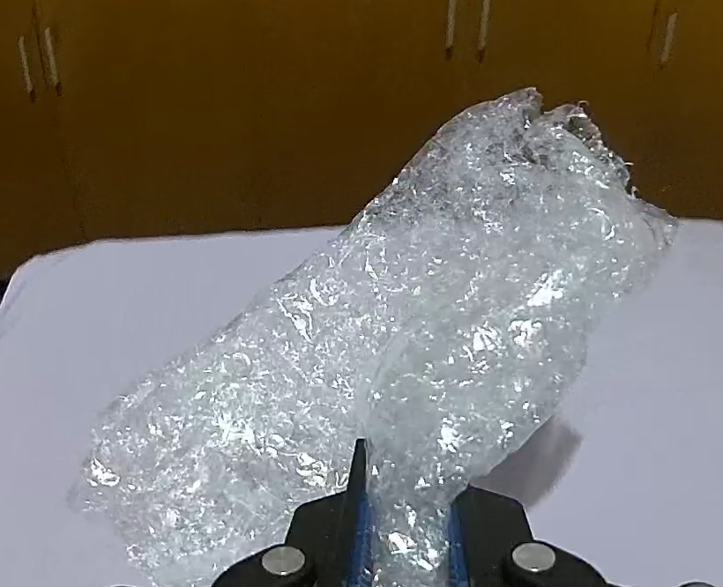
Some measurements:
Input: Is the table at (677,451) less than 0.3 m away from where the picture was taken? (yes/no)
Output: yes
Input: Looking at this photo, what's the depth of the wrap at (413,345)? (Unit: m)
Output: 0.116 m
Input: What's the camera's distance to point (482,64)? (Unit: m)
Output: 0.892 m
Input: whats closer to the camera point (447,510) or point (318,325)
Output: point (447,510)
Input: Tell me the distance from the viewpoint to point (385,64). (Unit: m)
Output: 0.883 m
Input: Estimate, in the real 3D scene, the distance from the wrap at (413,345) to the table at (677,451). (Unit: m)
Output: 0.180 m
